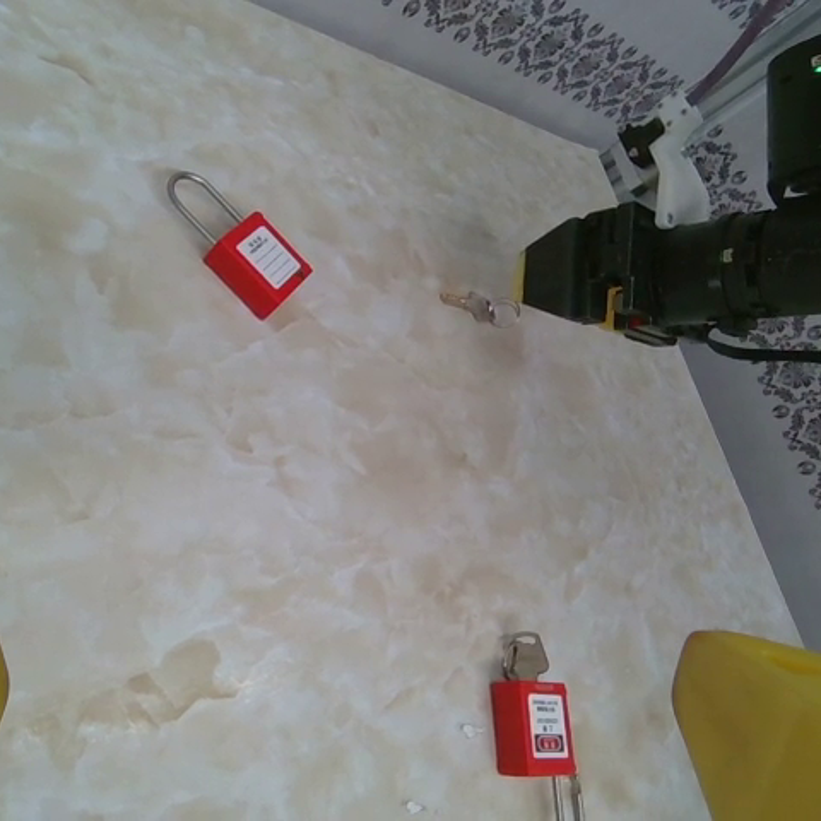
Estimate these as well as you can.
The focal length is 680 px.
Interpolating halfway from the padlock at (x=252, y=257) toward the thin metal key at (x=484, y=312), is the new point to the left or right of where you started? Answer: Right
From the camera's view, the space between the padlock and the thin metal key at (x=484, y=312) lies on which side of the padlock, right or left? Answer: Right
